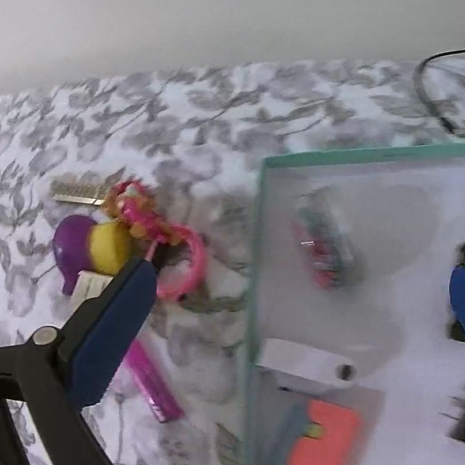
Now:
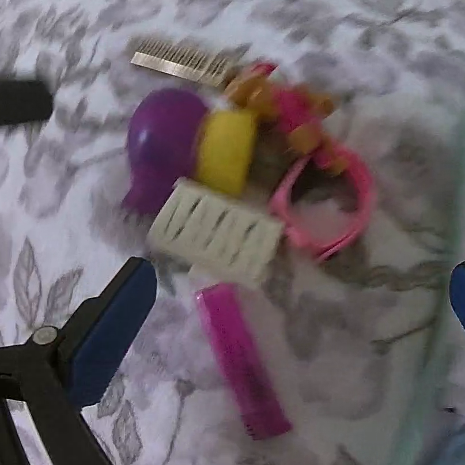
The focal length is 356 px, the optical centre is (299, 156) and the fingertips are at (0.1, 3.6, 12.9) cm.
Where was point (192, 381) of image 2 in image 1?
[123, 393]
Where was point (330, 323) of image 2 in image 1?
[193, 341]
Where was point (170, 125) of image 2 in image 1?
[72, 239]
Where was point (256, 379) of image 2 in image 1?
[157, 385]
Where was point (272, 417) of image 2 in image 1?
[171, 408]
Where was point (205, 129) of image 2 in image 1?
[91, 237]
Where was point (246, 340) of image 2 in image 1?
[143, 359]
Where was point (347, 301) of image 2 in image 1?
[201, 324]
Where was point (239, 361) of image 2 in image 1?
[142, 373]
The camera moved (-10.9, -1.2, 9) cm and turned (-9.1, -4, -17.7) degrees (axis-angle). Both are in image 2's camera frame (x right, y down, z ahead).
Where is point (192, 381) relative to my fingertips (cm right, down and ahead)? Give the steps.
In image 1: (123, 393)
Lens distortion: too large to triangulate
Estimated depth ~ 14.3 cm
Right of the camera ~ -5.3 cm
Down from the camera ~ 11.1 cm
From the fingertips = (right, down, depth) - fingertips = (-5.3, 11.1, 14.3) - (0.1, 3.6, 12.9) = (-5.4, 7.5, 1.4) cm
Would closing now pinch that exact spot? no
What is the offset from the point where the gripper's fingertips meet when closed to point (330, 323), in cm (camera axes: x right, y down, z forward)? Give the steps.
In image 1: (193, 341)
Lens distortion: too large to triangulate
Estimated depth ~ 16.1 cm
Right of the camera ~ 1.5 cm
Down from the camera ~ 8.3 cm
From the fingertips = (right, down, depth) - fingertips = (1.5, 8.3, 16.1) - (0.1, 3.6, 12.9) = (1.4, 4.7, 3.2) cm
Would closing now pinch that exact spot? no
